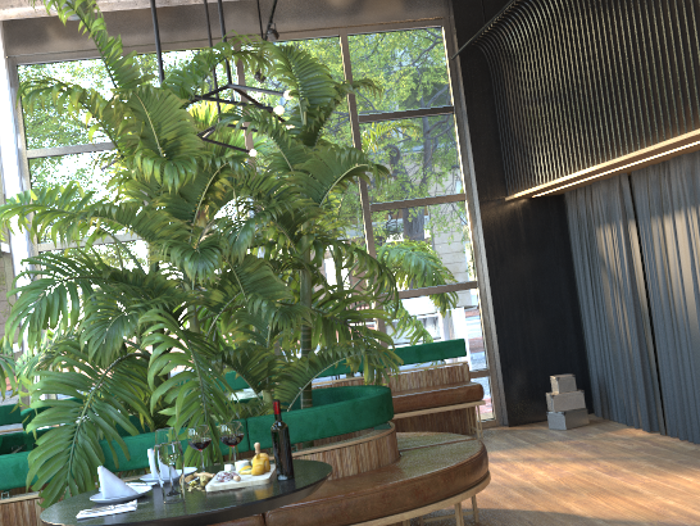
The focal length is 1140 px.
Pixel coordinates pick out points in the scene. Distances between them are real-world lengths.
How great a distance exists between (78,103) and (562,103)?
376cm

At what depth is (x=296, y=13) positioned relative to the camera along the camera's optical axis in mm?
10230

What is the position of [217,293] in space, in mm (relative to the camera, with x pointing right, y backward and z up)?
(-750, -6506, -169)

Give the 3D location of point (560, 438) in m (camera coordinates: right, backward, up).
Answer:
(1.71, -9.17, -1.42)

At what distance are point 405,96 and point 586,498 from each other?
478cm

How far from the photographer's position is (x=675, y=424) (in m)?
8.41

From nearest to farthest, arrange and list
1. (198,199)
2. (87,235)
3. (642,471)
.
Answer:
(198,199) → (642,471) → (87,235)

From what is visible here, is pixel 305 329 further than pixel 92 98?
Yes

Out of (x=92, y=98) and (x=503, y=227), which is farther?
(x=503, y=227)

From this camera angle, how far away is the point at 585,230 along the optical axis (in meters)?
9.77

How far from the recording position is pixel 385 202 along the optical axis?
10.4 metres

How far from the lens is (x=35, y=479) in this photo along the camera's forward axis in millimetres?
5648

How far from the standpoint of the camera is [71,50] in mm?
9961

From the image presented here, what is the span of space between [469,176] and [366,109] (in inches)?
44.6

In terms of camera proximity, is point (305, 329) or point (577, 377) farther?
point (577, 377)

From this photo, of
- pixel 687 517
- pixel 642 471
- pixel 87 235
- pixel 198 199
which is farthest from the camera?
pixel 87 235

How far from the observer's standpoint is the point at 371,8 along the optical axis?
10.3 m

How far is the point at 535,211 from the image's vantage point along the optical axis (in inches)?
406

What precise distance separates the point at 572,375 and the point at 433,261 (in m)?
1.68

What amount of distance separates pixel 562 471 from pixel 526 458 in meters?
0.73

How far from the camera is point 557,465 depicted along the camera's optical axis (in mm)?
7994

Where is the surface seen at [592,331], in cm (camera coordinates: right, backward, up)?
(212, -985, -60)

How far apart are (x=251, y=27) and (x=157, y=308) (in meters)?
4.90
